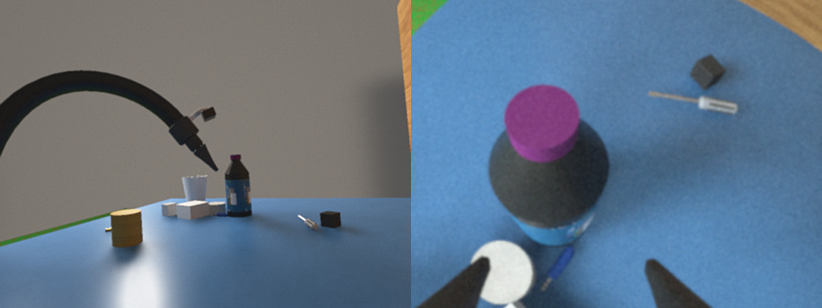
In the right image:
how far between the screwdriver seen at column 702, row 102 and the cube seen at column 707, row 72
1.5 inches

Under 4 inches from the camera, the cylinder seen at column 506, row 272? (Y/N)
N

Can you tell how much farther the camera is from the plug seen at column 559, row 265 than from the bottle seen at column 552, row 183?
4.0 inches

Please report the distance between the lens and pixel column 653, row 196.
11.1 inches

